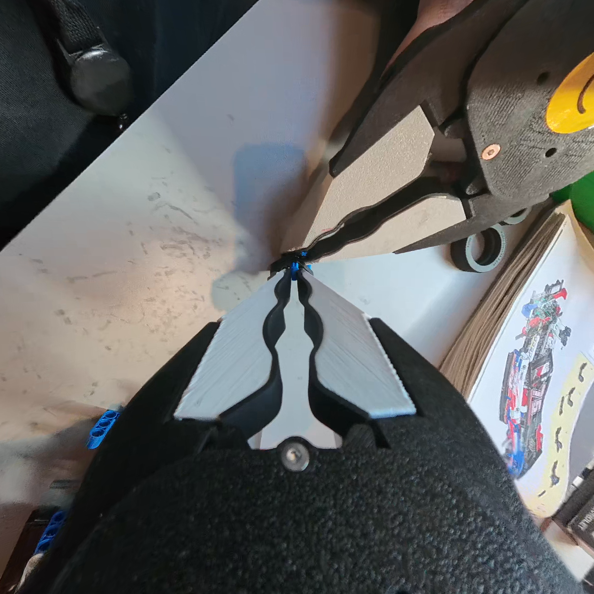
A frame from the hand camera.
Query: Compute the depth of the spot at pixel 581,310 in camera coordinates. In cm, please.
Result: 24.3 cm
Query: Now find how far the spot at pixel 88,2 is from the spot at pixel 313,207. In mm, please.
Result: 141 mm
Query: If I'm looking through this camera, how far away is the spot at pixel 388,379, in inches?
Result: 2.9 in
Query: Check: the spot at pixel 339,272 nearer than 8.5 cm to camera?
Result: no
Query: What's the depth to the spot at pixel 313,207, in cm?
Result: 13.0 cm
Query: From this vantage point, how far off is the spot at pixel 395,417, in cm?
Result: 6.4 cm
